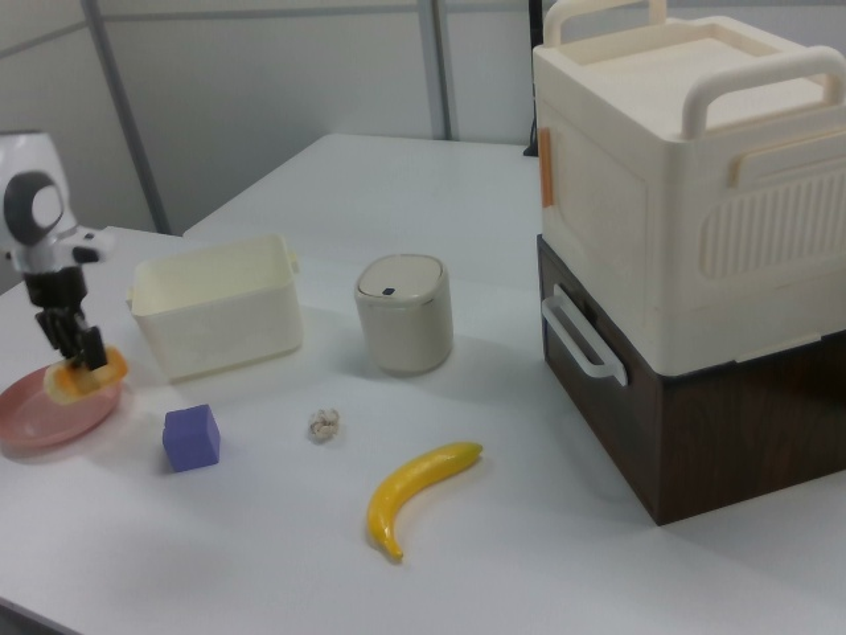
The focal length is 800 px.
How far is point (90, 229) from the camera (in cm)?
109.8
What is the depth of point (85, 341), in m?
1.092
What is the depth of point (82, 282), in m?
1.100
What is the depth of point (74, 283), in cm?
108.5
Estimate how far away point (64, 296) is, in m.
1.077
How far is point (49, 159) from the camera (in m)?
1.016
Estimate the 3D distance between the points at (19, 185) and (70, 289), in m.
0.186
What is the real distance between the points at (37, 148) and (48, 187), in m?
0.061
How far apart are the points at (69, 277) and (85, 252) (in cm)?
4.8
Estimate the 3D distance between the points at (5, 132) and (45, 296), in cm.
21.7
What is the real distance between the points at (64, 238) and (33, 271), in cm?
6.6
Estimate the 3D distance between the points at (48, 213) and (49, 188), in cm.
3.1
